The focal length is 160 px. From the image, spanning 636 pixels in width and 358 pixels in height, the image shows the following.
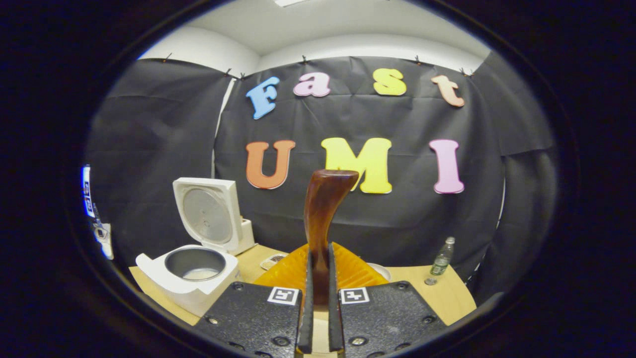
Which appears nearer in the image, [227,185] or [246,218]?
[227,185]

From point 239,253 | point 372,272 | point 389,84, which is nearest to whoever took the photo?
point 372,272

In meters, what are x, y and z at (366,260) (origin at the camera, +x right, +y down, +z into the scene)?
(0.237, 0.445, 0.687)

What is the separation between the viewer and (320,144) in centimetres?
79.6

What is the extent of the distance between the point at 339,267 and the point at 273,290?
0.05 m

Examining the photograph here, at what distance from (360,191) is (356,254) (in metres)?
0.35

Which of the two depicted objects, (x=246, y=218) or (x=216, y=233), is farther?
(x=246, y=218)

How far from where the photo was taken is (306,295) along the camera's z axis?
65mm

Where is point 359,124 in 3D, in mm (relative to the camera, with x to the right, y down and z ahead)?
(208, -330, 748)

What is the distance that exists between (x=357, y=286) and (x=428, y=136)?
84.4 centimetres

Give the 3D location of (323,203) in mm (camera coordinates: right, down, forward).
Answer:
(3, 16, 102)

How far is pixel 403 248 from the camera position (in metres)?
0.64

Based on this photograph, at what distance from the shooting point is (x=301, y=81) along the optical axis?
81.8cm

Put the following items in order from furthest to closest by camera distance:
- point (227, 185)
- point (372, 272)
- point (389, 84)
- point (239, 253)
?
point (389, 84) > point (239, 253) > point (227, 185) > point (372, 272)

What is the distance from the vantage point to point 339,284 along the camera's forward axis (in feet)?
0.25

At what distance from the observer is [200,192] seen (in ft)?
1.05

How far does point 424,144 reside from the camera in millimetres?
647

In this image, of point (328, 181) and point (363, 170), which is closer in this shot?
point (328, 181)

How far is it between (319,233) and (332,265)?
0.092 feet

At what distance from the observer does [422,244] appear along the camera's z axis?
24.30 inches

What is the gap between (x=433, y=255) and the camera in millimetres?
593

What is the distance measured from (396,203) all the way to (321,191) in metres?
0.68

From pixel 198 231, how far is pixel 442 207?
0.98 meters
